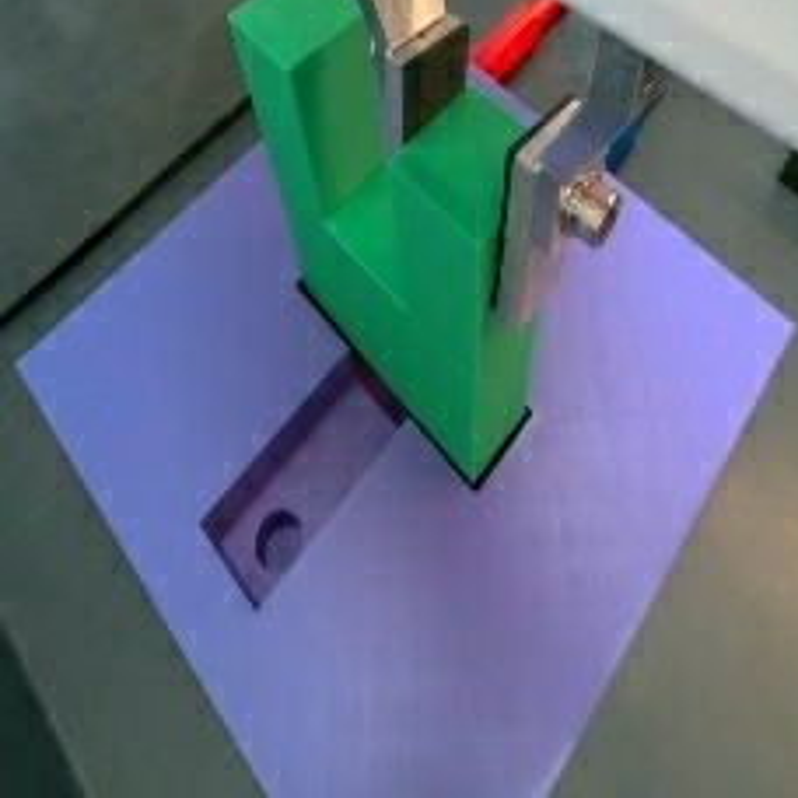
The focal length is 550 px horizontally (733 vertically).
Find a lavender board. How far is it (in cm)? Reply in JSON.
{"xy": [435, 638], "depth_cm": 18.3}
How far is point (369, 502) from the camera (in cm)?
20.1
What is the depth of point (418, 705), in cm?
17.6
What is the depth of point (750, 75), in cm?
6.5
